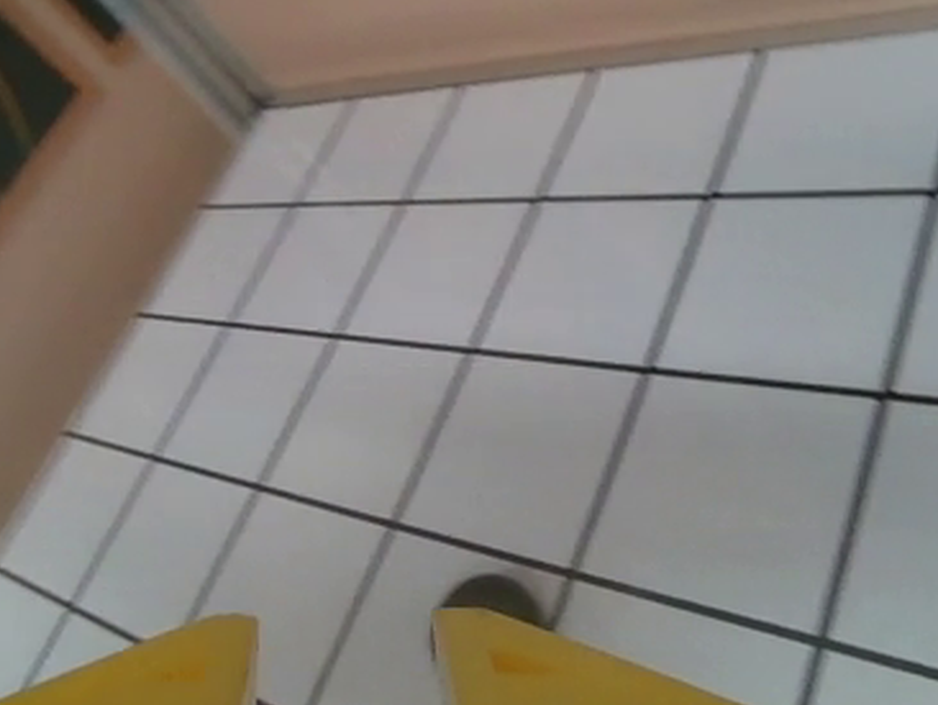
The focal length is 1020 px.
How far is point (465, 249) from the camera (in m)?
0.580
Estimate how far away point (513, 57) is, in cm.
66.7
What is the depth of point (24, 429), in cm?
74.9
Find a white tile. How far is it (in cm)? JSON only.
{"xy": [793, 296], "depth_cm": 43.7}
